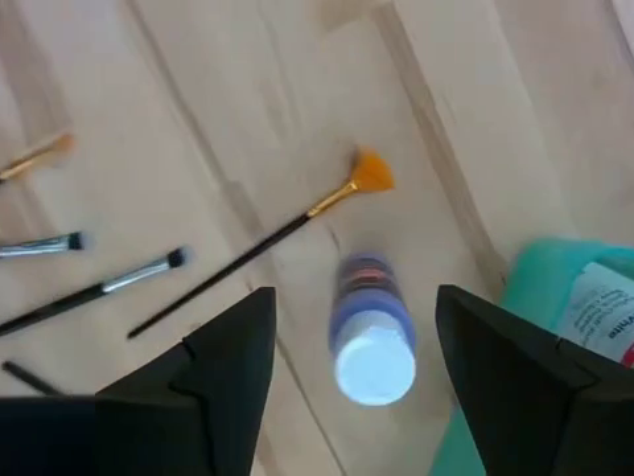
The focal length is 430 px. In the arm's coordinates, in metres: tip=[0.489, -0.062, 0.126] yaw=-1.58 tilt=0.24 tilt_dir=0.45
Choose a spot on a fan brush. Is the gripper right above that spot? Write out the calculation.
Fan brush: at (288, 228)
Where the gripper would land: (372, 236)
Error right in the picture: about -0.045 m
Error up in the picture: about 0.005 m
Picture right, in the arm's axes = (cos(yaw), sin(yaw)) = (cos(-1.58), sin(-1.58)) = (-0.009, -1.000)
Picture up, in the arm's axes = (-sin(yaw), cos(yaw)) = (1.000, -0.009)
Move = error right * picture right + error up * picture up = -0.045 * (-0.009, -1.000) + 0.005 * (1.000, -0.009) = (0.005, 0.045) m
Goal = tip + move = (0.489, -0.062) + (0.005, 0.045) = (0.494, -0.017) m
Length of the move = sqrt(0.005^2 + 0.045^2) = 0.045 m
Lined up (within 0.02 m)? 0.045 >= 0.02, so no
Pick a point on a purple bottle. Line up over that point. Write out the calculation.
Purple bottle: at (370, 329)
Where the gripper would land: (372, 236)
Error right in the picture: about 0.000 m
Error up in the picture: about -0.017 m
Picture right, in the arm's axes = (cos(yaw), sin(yaw)) = (cos(-1.58), sin(-1.58)) = (-0.009, -1.000)
Picture up, in the arm's axes = (-sin(yaw), cos(yaw)) = (1.000, -0.009)
Move = error right * picture right + error up * picture up = 0.000 * (-0.009, -1.000) + (-0.017) * (1.000, -0.009) = (-0.017, 0.000) m
Goal = tip + move = (0.489, -0.062) + (-0.017, 0.000) = (0.472, -0.062) m
Length of the move = sqrt((-0.017)^2 + 0.000^2) = 0.017 m
Already lined up (within 0.02 m)? 0.017 < 0.02, so yes
